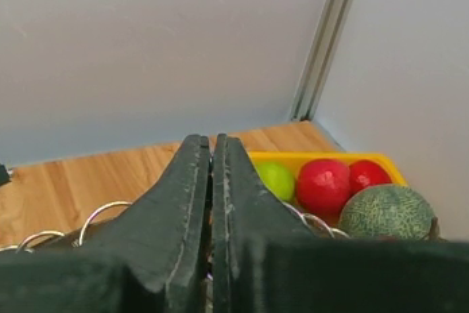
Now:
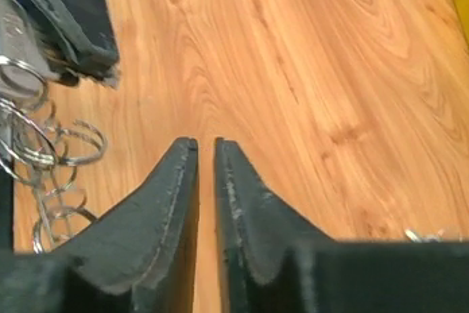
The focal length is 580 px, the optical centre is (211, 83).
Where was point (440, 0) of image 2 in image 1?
hidden
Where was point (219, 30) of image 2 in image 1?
hidden
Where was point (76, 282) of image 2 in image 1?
on the gripper
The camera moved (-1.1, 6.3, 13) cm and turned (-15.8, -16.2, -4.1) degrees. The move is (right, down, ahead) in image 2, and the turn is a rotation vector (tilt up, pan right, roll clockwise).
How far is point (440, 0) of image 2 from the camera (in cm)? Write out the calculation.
Same point in image 1: hidden, so can't triangulate
Depth by eye ≈ 64.1 cm
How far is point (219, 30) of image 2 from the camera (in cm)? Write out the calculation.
Same point in image 1: hidden, so can't triangulate
Depth by eye ≈ 59.0 cm
